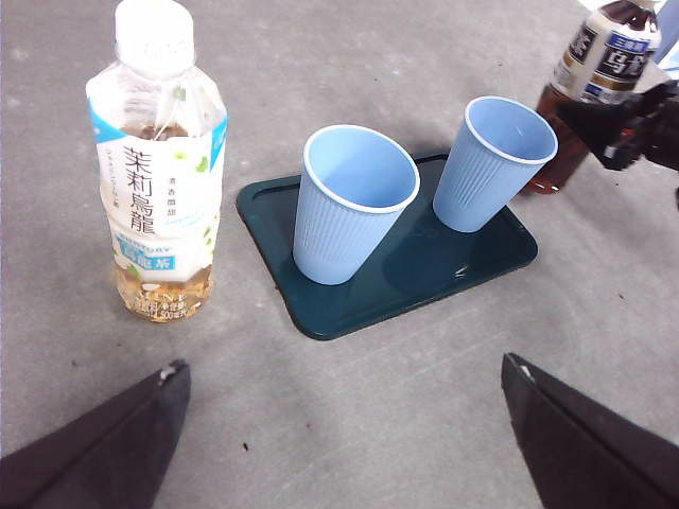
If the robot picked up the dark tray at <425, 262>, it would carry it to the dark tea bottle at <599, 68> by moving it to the right in the frame.
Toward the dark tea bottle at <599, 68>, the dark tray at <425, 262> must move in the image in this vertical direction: up.
